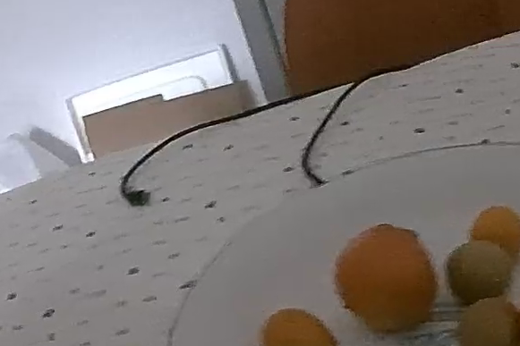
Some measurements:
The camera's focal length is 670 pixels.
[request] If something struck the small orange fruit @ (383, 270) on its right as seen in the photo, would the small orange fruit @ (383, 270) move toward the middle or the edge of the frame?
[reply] the middle
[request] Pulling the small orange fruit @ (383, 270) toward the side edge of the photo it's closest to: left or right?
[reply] right
